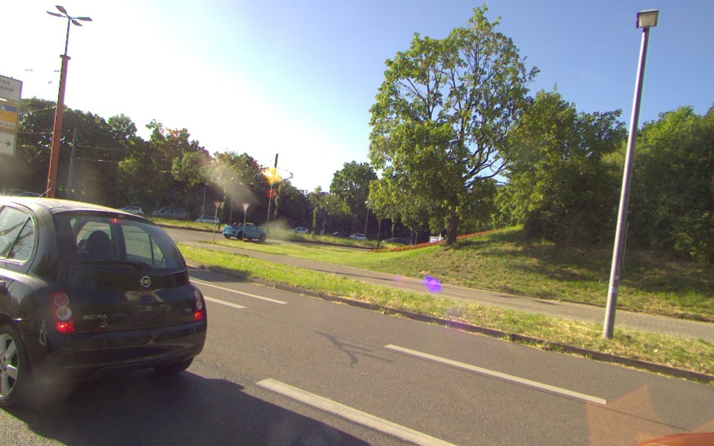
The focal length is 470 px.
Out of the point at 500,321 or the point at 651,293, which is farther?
the point at 651,293

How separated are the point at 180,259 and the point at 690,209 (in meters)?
20.6

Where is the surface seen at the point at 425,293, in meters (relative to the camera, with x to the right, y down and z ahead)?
(2.16, 2.14, 14.96)

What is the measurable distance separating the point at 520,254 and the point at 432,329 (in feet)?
42.3

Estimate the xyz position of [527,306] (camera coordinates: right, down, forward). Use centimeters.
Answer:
(488, 232, 1376)

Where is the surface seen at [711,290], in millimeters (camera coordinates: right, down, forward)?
(11296, 2105, 15592)

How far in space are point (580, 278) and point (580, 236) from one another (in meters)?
3.76

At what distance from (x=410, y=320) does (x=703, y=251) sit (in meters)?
13.1

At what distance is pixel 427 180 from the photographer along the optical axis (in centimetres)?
2132

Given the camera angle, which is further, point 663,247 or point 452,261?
point 452,261

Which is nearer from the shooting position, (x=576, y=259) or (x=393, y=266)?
(x=576, y=259)

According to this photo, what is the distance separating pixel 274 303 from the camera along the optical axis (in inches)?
389

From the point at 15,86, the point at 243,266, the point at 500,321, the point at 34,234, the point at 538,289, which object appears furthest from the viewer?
the point at 15,86

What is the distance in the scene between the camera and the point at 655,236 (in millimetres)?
18574

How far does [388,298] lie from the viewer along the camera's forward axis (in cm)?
1146

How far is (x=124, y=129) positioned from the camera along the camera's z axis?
235ft

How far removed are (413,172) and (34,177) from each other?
2333 inches

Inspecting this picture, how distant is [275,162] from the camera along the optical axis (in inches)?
1942

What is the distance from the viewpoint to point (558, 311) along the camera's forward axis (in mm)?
13267

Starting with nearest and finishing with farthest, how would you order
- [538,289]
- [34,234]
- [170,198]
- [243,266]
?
[34,234], [243,266], [538,289], [170,198]

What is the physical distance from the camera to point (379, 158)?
71.9 feet

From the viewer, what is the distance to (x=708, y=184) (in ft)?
62.5

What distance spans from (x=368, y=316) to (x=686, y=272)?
43.6ft
